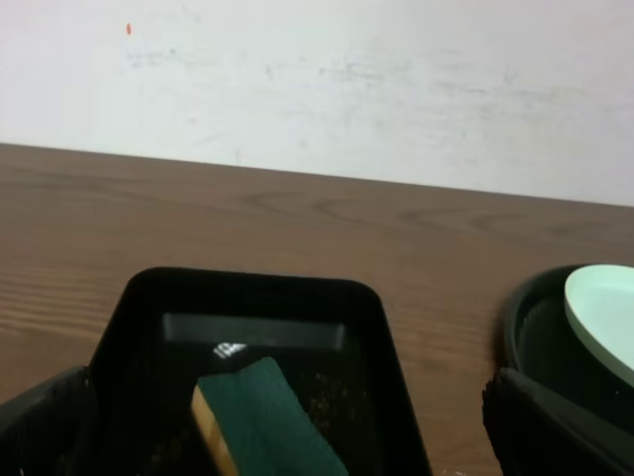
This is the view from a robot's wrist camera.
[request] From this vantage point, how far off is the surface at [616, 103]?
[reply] 0.582 meters, roughly.
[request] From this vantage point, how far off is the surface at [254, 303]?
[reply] 0.331 meters, roughly.
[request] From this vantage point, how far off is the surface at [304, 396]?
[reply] 0.289 meters, roughly.
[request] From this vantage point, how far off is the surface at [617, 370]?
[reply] 0.328 meters, roughly.
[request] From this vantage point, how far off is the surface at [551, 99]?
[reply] 0.575 meters, roughly.
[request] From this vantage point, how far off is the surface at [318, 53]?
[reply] 0.531 meters, roughly.
